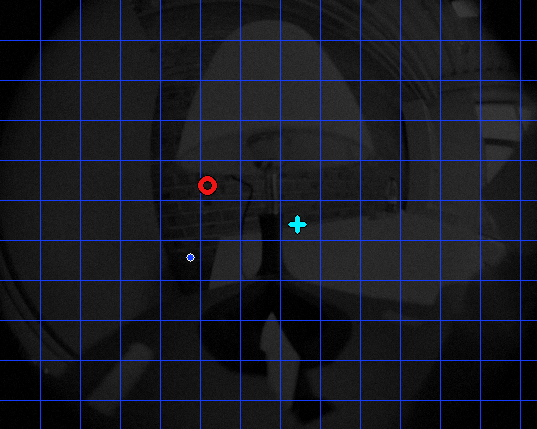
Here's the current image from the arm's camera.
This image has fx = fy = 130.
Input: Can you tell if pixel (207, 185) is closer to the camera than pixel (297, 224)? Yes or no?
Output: Yes.
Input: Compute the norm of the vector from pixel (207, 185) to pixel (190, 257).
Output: 35.0cm.
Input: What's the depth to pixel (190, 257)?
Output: 52.7cm.
